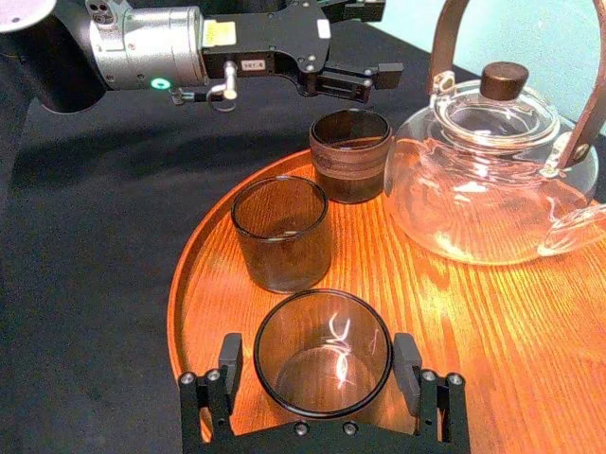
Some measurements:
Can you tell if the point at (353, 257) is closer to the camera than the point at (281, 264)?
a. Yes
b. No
b

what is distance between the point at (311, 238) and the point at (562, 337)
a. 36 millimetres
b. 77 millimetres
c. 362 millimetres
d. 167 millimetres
d

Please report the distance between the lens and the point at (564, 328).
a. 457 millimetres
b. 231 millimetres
b

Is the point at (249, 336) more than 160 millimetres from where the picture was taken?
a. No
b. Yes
b

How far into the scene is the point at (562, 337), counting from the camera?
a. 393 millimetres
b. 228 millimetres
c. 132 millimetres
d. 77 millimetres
b

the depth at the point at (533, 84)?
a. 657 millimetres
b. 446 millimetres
b

